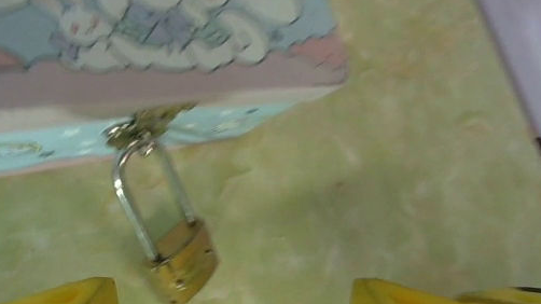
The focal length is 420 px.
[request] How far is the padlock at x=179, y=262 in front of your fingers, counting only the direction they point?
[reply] 5.3 cm ahead.
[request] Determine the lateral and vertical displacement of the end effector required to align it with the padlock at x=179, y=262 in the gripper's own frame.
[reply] The gripper should go 2.1 cm to the left and 5.0 cm down.
